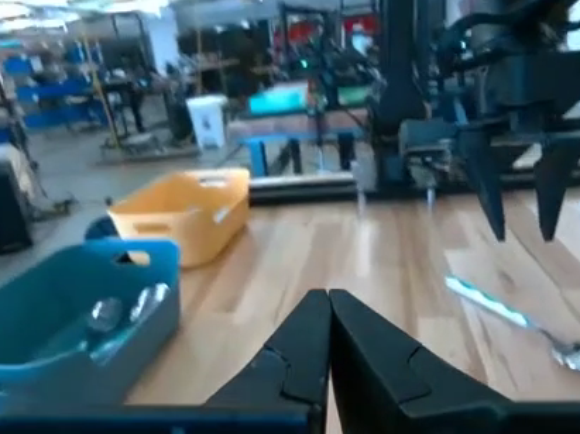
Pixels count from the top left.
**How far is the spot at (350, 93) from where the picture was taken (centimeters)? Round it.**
186 centimeters or so.

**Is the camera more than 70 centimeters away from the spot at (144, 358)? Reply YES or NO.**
NO

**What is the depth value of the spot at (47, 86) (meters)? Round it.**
Approximately 4.93 meters.

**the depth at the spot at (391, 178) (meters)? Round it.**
Maybe 0.74 meters.

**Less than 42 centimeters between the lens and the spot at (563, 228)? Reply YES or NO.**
NO

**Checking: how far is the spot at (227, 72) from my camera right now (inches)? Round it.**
Depth: 195 inches.

